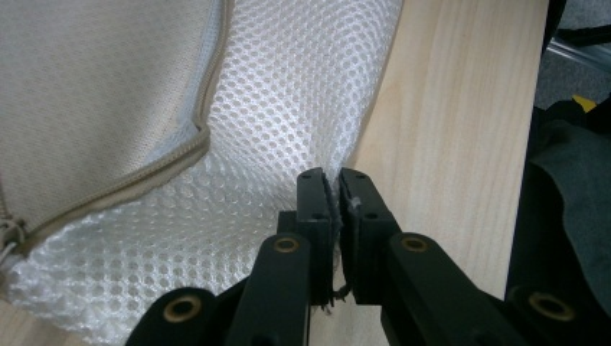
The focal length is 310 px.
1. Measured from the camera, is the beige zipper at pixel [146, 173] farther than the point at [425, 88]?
no
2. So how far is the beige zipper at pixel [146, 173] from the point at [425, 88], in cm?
Just about 11.6 cm.
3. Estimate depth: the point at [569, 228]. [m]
The depth is 0.164 m.
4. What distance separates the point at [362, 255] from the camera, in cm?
About 7.5 cm.
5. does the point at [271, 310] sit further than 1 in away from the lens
yes
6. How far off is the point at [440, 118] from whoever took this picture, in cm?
The point at [440, 118] sits about 13.5 cm away.
